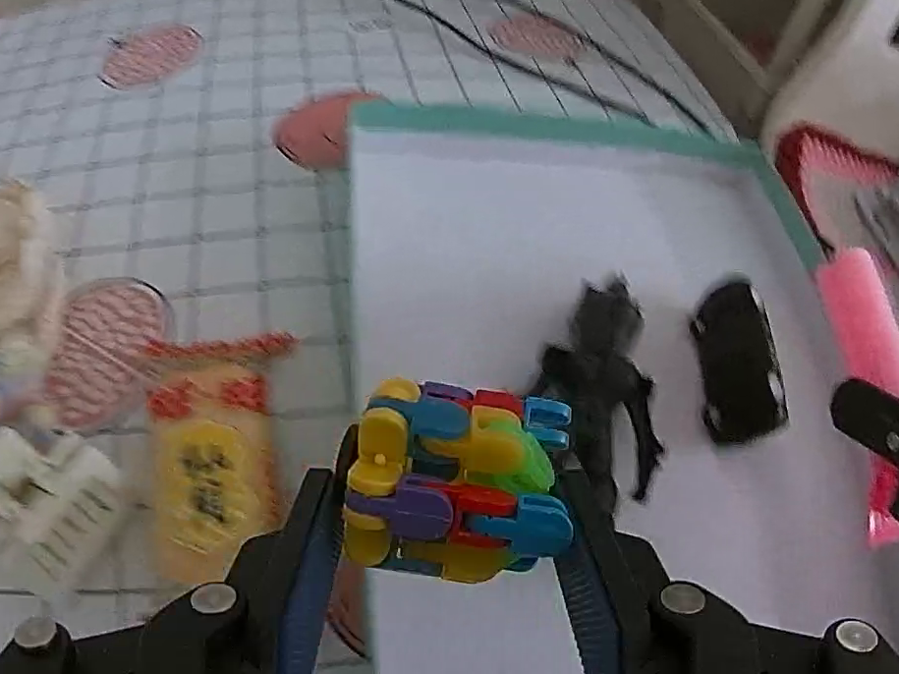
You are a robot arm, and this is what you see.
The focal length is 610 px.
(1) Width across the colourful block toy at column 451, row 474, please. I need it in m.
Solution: 0.037 m
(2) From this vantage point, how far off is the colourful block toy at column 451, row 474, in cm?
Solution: 10.5 cm
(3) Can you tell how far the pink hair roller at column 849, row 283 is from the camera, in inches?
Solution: 7.2 in
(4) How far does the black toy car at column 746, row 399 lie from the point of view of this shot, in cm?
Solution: 21.0 cm
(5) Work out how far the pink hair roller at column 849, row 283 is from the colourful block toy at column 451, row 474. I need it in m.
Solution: 0.171 m
